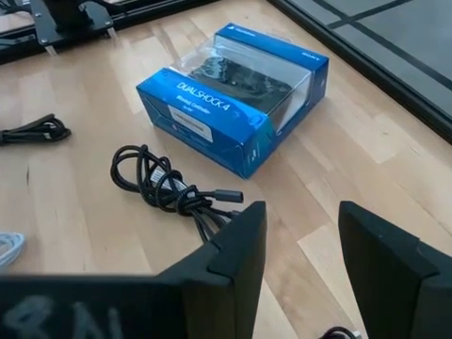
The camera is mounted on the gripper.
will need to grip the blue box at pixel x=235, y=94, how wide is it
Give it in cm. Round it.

20 centimetres

